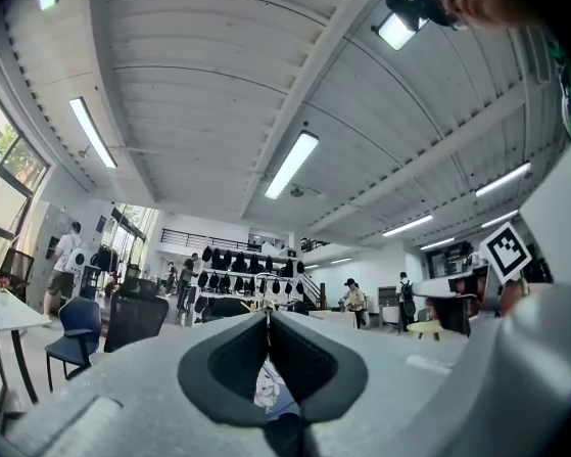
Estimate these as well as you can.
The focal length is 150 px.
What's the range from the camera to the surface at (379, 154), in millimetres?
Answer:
It's 1914 mm away.
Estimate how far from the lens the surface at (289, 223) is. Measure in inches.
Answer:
Approximately 156.7 in.
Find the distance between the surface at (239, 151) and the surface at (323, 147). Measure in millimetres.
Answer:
Straight line: 1103 mm.
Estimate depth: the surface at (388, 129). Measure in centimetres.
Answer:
153.4 cm or so.
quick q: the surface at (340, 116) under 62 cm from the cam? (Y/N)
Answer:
N
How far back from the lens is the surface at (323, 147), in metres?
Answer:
It's about 1.883 m away.
